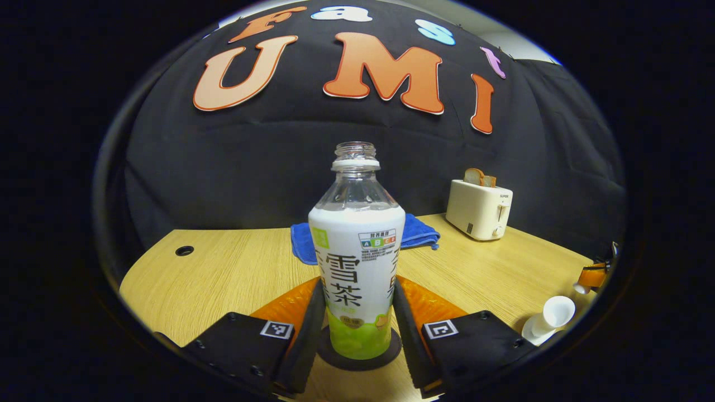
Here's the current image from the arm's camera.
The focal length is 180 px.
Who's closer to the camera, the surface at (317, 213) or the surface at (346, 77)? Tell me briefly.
The surface at (317, 213), it seems.
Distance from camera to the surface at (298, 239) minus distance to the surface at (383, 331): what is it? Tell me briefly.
10.9 cm farther.
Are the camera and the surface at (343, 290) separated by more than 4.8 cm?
yes
